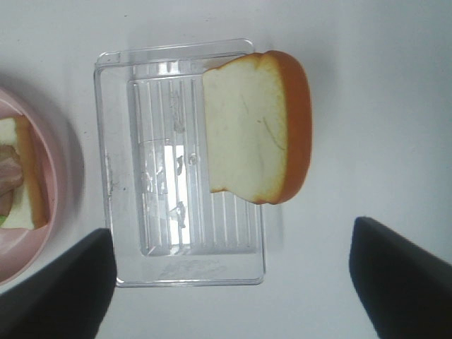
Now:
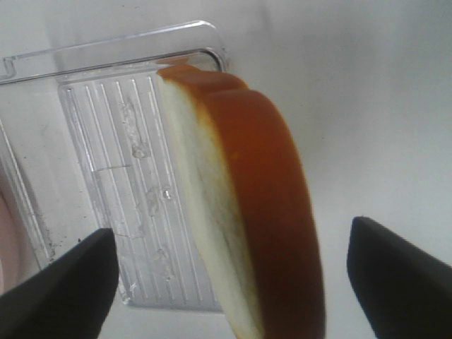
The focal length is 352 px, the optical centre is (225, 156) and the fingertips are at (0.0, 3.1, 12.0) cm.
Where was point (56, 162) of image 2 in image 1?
[112, 136]
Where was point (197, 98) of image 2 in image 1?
[260, 56]
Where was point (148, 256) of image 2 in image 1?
[169, 208]
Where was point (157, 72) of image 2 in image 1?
[203, 71]
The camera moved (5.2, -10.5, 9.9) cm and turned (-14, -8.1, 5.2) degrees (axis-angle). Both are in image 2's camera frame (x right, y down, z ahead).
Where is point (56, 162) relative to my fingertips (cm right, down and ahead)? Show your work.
Match in image 1: (112, 136)
Lens distortion: small
Corrected for the turn = (112, 136) rotated by (14, 8.1, -5.2) degrees = (156, 57)
Shift in y = 57 − 162 = -105 px
Pixels from centre = 57 − 156 = -99 px
Depth = (focal length × move down − pixels from centre × move ahead) ÷ shift = (352 × (-10.5) − (-99) × 9.9) ÷ (-105) = (-3696 − (-980.1)) ÷ (-105) = -2715.9 ÷ (-105) = 25.9 cm
Right of the camera = (x − centre x) × depth ÷ focal length = (56 − 225) × 25.9 ÷ 352 = -12.4 cm
Down from the camera = (y − centre y) × depth ÷ focal length = (162 − 156) × 25.9 ÷ 352 = 0.4 cm
Offset = (right, down, depth) − fingertips = (-12.4, 0.4, 25.9) − (0.0, 3.1, 12.0) = (-12.4, -2.7, 13.9) cm
Between the fingers? no
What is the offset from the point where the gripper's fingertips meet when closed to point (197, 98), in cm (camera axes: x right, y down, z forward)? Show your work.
Match in image 1: (260, 56)
Lens distortion: small
Corrected for the turn = (260, 56) rotated by (14, 8.1, -5.2) degrees = (304, -56)
Shift in y = -56 − 98 = -154 px
Pixels from centre = -56 − 156 = -212 px
Depth = (focal length × move down − pixels from centre × move ahead) ÷ shift = (352 × (-10.5) − (-212) × 9.9) ÷ (-154) = (-3696 − (-2098.8)) ÷ (-154) = -1597.2 ÷ (-154) = 10.4 cm
Right of the camera = (x − centre x) × depth ÷ focal length = (197 − 225) × 10.4 ÷ 352 = -0.8 cm
Down from the camera = (y − centre y) × depth ÷ focal length = (98 − 156) × 10.4 ÷ 352 = -1.7 cm
Offset = (right, down, depth) − fingertips = (-0.8, -1.7, 10.4) − (0.0, 3.1, 12.0) = (-0.8, -4.8, -1.6) cm
Between the fingers? no
